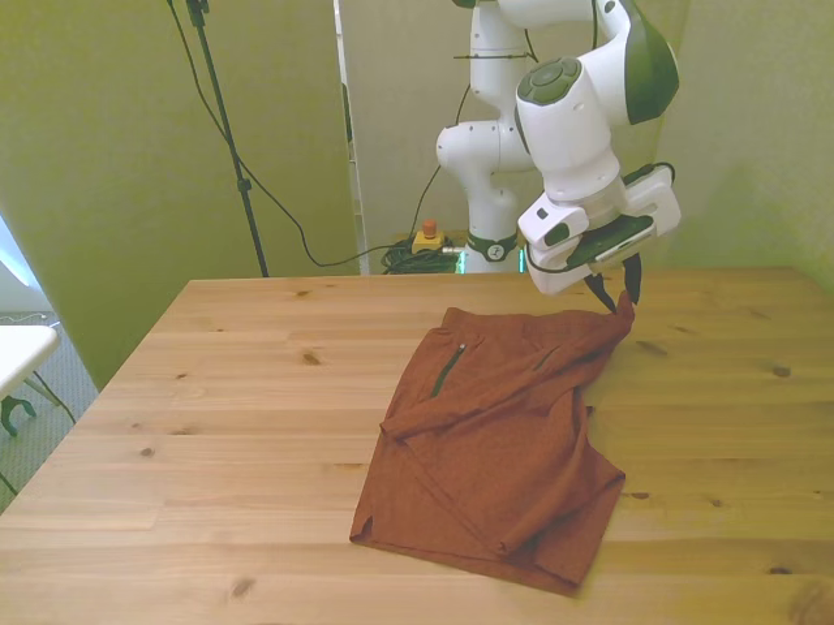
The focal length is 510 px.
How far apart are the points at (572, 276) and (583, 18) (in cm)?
35.2
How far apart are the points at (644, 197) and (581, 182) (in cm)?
10.4
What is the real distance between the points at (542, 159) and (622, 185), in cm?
10.4
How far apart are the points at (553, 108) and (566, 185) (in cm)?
9.0
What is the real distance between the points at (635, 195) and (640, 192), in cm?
0.7
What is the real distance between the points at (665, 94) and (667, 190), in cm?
11.1
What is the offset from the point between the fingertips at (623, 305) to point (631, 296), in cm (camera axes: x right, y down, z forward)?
0.3, -1.2, -1.9
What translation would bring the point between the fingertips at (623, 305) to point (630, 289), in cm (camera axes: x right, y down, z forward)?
-0.3, -2.1, -2.9
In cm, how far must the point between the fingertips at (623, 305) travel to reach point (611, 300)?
3.6
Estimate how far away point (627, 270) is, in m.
0.683
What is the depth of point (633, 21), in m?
0.588
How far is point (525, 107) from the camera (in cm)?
53.3
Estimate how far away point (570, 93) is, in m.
0.510
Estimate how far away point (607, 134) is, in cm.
54.9
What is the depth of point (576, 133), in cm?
52.7
